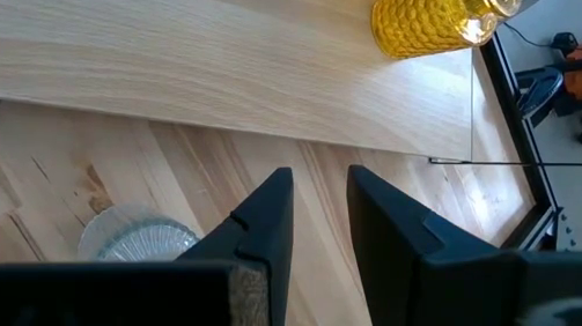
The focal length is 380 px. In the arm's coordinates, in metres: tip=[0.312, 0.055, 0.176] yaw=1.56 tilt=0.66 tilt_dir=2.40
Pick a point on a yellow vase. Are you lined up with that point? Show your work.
Yellow vase: at (436, 15)
Where the gripper would land, going straight down: (180, 170)
Offset right in the picture ≈ 0.154 m
Offset up in the picture ≈ 0.111 m
Picture right, in the arm's axes = (cos(yaw), sin(yaw)) = (cos(1.56), sin(1.56)) = (0.011, 1.000)
Picture up, in the arm's axes = (-sin(yaw), cos(yaw)) = (-1.000, 0.011)
Move = offset right × picture right + offset up × picture up = 0.154 × (0.011, 1.000) + 0.111 × (-1.000, 0.011) = (-0.109, 0.155) m
Target = tip + move = (0.312, 0.055) + (-0.109, 0.155) = (0.203, 0.210) m
Distance to move = √((-0.109)² + 0.155²) = 0.189 m
Lined up (within 0.02 m)? 0.189 ≥ 0.02, so no
